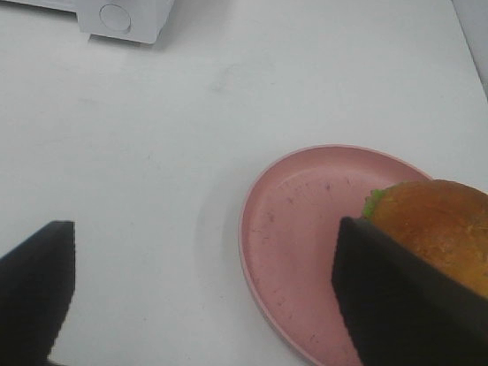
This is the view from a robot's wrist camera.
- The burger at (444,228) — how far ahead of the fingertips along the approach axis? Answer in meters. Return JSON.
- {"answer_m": 0.136}
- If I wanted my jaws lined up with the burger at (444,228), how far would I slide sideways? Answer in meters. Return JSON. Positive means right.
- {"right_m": 0.153}
